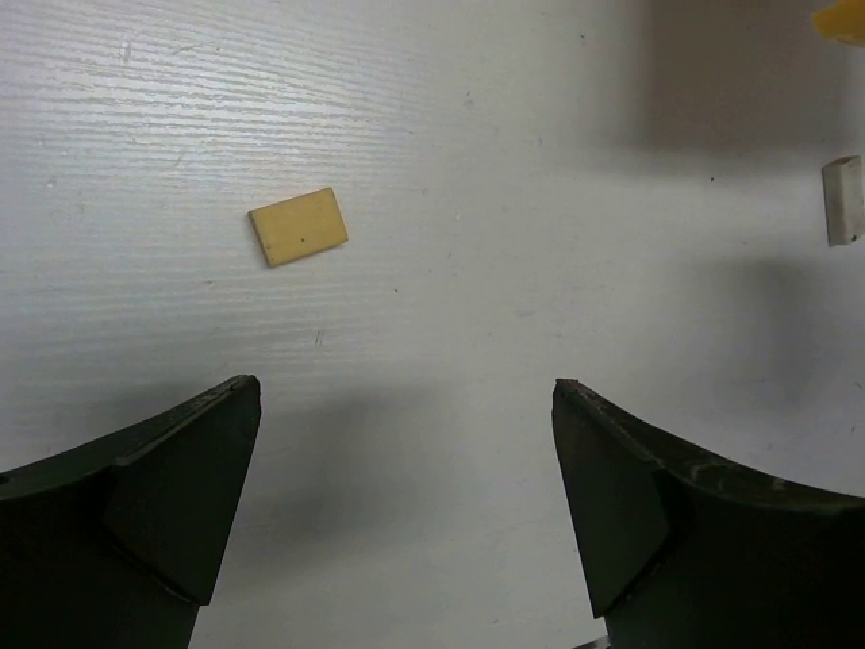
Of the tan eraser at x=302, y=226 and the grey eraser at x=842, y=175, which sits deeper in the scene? The grey eraser.
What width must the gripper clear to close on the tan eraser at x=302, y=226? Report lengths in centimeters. 2.2 cm.
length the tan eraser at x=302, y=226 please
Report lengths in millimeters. 33 mm.
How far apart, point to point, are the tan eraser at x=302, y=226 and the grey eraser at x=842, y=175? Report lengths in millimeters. 348 mm.
